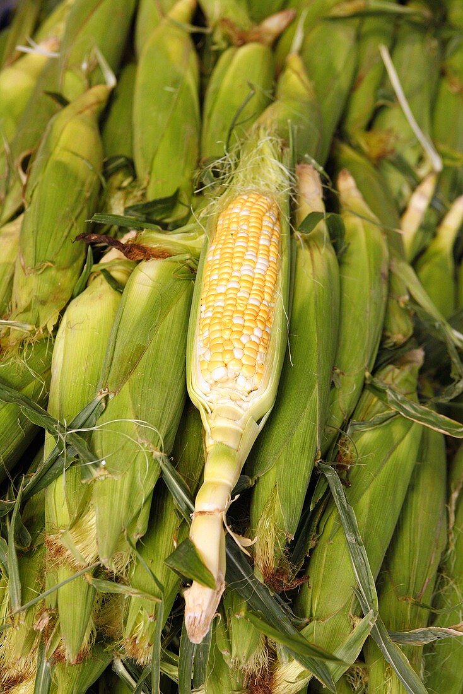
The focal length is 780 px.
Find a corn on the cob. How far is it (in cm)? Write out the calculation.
Position in the image: (236, 347)
Edges: (199, 638), (261, 132)
Span in the image = √((261 - 199)² + (638 - 132)²) = 510 px
True span ≈ 28.0 cm
Distance = focal length · true span / span in the image = 780 · 28.0 / 510 = 42.8 cm
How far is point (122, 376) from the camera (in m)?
0.42
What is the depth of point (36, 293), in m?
0.48
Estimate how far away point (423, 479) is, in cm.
50.5
